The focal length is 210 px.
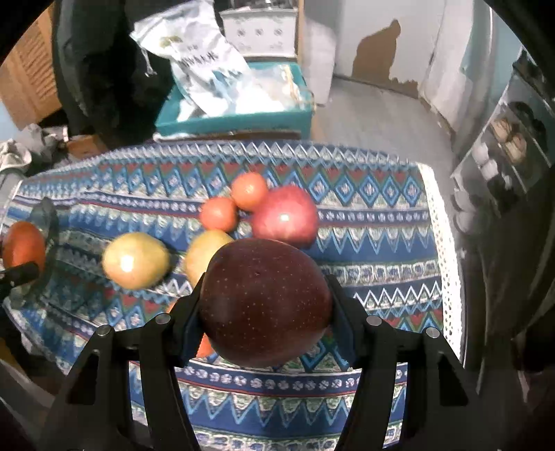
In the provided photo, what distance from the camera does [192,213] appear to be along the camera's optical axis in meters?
0.281

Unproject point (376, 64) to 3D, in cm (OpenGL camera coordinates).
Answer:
(74.5, 110.1, -102.2)

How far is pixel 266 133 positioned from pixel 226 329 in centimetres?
43.4

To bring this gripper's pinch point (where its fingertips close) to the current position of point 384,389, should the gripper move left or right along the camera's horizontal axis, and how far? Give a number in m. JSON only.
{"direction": "right", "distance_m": 0.032}

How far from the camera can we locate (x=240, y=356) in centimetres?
7.8

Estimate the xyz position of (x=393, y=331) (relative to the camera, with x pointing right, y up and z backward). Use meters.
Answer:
(0.047, -0.041, -0.063)

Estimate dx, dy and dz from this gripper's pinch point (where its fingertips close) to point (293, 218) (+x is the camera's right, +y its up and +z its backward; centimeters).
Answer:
(2.2, 4.2, -7.2)

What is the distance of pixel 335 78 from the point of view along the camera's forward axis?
1.188 metres

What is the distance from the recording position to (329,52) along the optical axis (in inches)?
27.83

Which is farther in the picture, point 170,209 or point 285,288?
point 170,209

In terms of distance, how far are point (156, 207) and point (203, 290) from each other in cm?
24.5

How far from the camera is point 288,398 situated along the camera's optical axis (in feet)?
0.542

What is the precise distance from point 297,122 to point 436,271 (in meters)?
0.379

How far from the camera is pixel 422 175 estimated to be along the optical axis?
10.41 inches

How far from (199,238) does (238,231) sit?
0.065m

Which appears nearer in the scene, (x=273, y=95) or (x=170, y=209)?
(x=170, y=209)

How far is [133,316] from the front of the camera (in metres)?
0.212

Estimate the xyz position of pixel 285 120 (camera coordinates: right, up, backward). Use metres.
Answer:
(0.037, 0.217, -0.412)

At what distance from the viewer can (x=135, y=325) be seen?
0.675 feet

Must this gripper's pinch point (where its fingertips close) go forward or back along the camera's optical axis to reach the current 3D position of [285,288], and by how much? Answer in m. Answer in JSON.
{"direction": "back", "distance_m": 0.050}

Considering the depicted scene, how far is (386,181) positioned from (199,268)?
0.273m

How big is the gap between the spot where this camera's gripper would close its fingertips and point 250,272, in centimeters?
5.1

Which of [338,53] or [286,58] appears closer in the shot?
[286,58]

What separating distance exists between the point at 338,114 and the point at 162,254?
1.075 m

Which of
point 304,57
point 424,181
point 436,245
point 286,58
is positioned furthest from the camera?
point 304,57

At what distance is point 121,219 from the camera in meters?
0.272

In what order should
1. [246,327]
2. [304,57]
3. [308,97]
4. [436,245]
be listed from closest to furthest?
[246,327] → [436,245] → [308,97] → [304,57]
